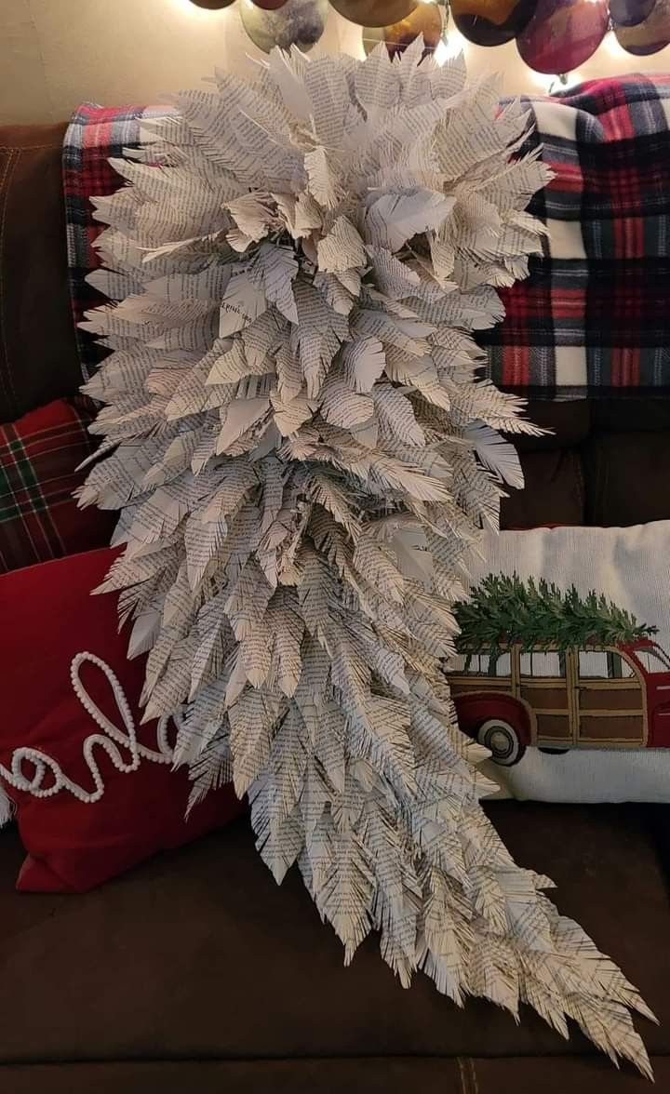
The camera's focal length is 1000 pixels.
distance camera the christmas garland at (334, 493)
1.06m.
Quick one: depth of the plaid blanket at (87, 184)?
1.34m.
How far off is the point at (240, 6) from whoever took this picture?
1.39m.
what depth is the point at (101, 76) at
1.45m.
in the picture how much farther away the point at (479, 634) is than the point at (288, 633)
0.21m.
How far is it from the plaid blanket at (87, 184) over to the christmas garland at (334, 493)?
0.61m.
